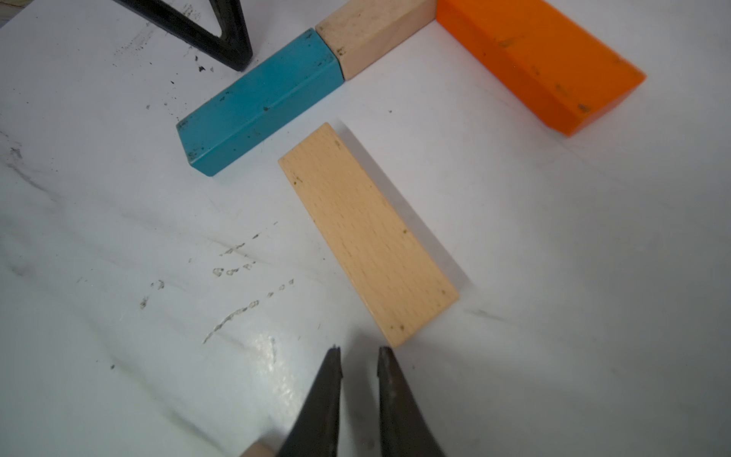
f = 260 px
Need depth of the surface at (265, 262) from the camera. In centimeters, please. 11.9 cm
From the camera's point of view, is the surface at (110, 81) or the surface at (139, 157) farther away? The surface at (110, 81)
Identify whichever of the surface at (534, 408) and the surface at (363, 82) lies farther from the camera. The surface at (363, 82)
Range to the surface at (237, 160) in centimeters? 13.9 cm
